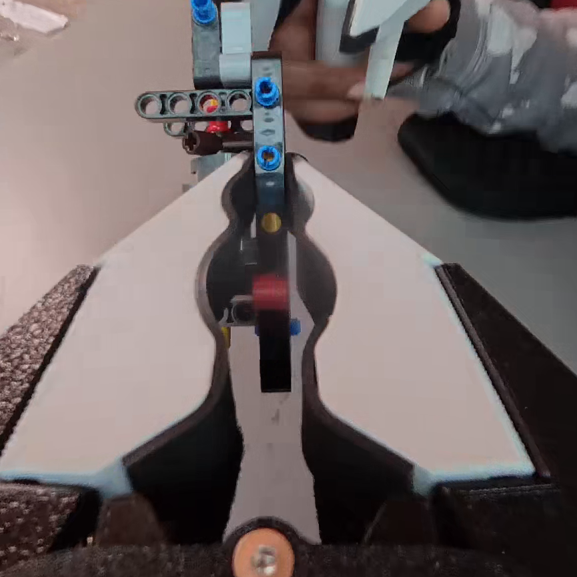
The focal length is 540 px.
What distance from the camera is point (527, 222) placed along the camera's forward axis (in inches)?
14.65

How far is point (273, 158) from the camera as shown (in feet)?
0.410

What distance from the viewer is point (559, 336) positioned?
301 mm

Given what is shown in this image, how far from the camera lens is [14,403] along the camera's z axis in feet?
0.241

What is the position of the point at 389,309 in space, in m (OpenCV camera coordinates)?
(0.016, 0.002, 0.088)

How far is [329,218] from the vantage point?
0.108m

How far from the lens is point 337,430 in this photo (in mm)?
74

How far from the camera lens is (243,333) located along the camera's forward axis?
282 millimetres

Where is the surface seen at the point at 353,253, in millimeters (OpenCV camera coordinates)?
(12, -8, 99)

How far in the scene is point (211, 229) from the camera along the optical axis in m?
0.103

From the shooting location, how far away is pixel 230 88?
0.137 m
